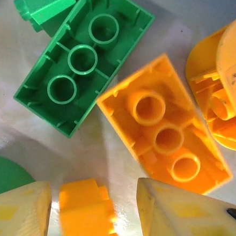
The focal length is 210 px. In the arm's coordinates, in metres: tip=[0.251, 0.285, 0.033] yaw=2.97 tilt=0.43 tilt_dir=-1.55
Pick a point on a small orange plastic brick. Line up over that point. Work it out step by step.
Small orange plastic brick: at (81, 205)
Spot straight below the gripper: (97, 174)
Gap right in the picture ≈ -0.006 m
Gap up in the picture ≈ -0.008 m
Picture right, in the arm's axes = (cos(yaw), sin(yaw)) = (cos(2.97), sin(2.97)) = (-0.985, 0.171)
Picture up, in the arm's axes = (-sin(yaw), cos(yaw)) = (-0.171, -0.985)
Move = gap right × picture right + gap up × picture up = -0.006 × (-0.985, 0.171) + (-0.008) × (-0.171, -0.985) = (0.007, 0.007) m
Target = tip + move = (0.251, 0.285) + (0.007, 0.007) = (0.258, 0.292) m
Length of the move = √(0.007² + 0.007²) = 0.010 m
Lined up before the move (within 0.02 m)? 0.010 < 0.02, so yes
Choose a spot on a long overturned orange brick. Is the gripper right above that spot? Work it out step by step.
Long overturned orange brick: at (163, 124)
Spot straight below the gripper: (97, 174)
Gap right in the picture ≈ 0.032 m
Gap up in the picture ≈ 0.029 m
Picture right, in the arm's axes = (cos(yaw), sin(yaw)) = (cos(2.97), sin(2.97)) = (-0.985, 0.171)
Picture up, in the arm's axes = (-sin(yaw), cos(yaw)) = (-0.171, -0.985)
Move = gap right × picture right + gap up × picture up = 0.032 × (-0.985, 0.171) + 0.029 × (-0.171, -0.985) = (-0.036, -0.023) m
Target = tip + move = (0.251, 0.285) + (-0.036, -0.023) = (0.215, 0.262) m
Length of the move = √((-0.036)² + (-0.023)²) = 0.043 m
Lined up (within 0.02 m)? 0.043 ≥ 0.02, so no
